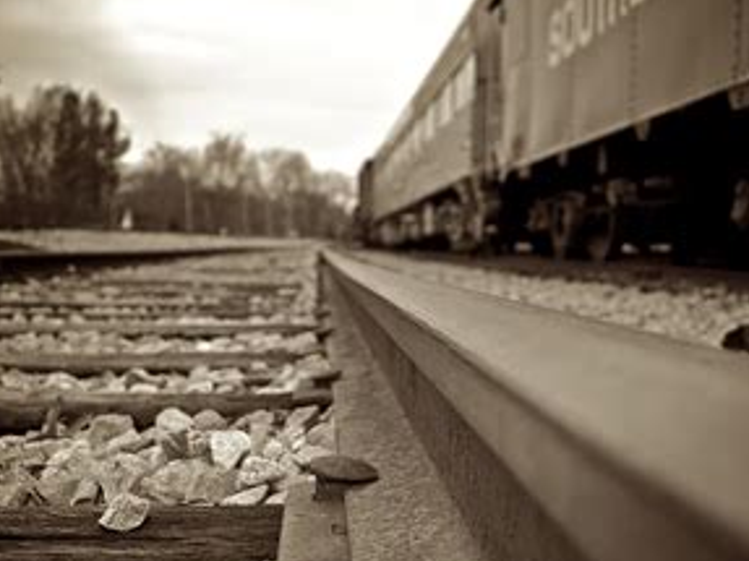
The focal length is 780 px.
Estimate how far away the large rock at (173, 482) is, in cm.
140.9
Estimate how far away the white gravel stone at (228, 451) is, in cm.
160.8
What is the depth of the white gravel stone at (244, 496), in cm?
135.8
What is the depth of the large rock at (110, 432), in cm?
179.5
